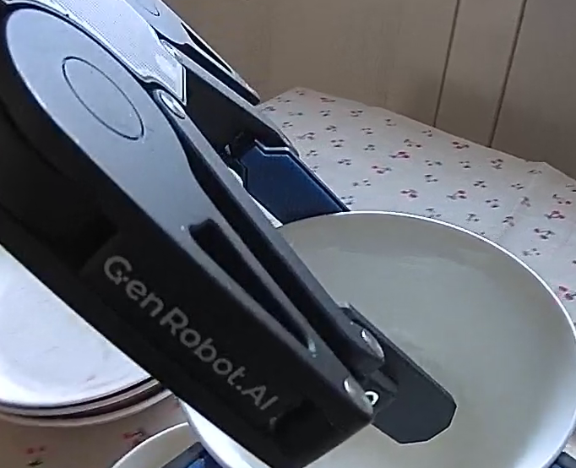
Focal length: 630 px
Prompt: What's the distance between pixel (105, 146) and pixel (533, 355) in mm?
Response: Roughly 129mm.

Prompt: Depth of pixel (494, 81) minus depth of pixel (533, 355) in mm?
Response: The gap is 631mm.

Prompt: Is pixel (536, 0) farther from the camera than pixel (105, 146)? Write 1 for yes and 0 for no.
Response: 1

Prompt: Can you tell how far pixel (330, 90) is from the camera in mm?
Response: Depth: 951mm.

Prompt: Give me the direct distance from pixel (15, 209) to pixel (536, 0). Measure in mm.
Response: I get 772mm.

